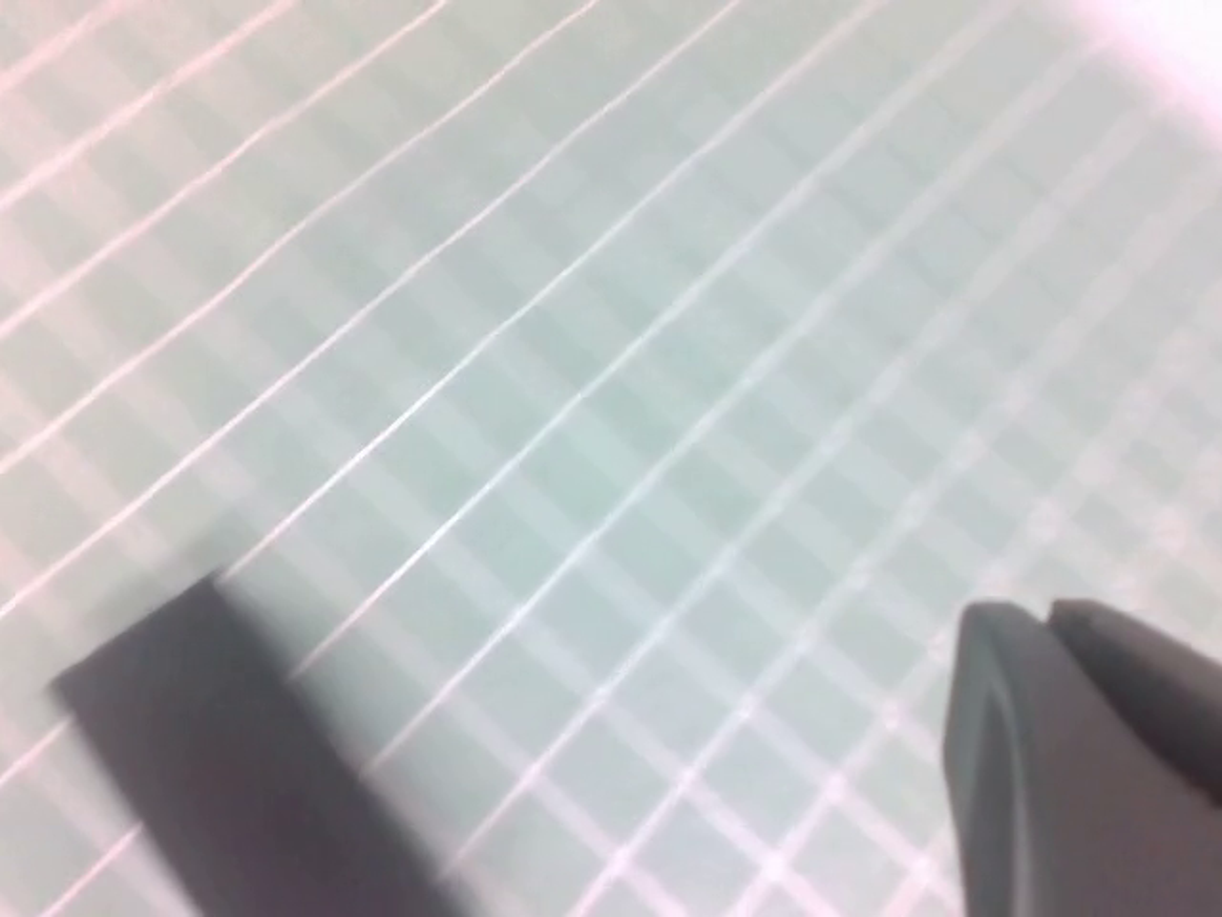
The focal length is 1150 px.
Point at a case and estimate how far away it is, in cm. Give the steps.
Position in the image: (212, 765)
Opposite edges: (166, 862), (334, 743)
Span in pixels = sqrt((334 - 166)^2 + (862 - 743)^2) = 206 px
True span: about 7.1 cm
Distance from the camera = focal length * true span / span in pixels = 1150 * 7.1 / 206 = 39.6 cm
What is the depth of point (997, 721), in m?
0.102
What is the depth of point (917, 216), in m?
0.560
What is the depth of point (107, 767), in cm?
42.8
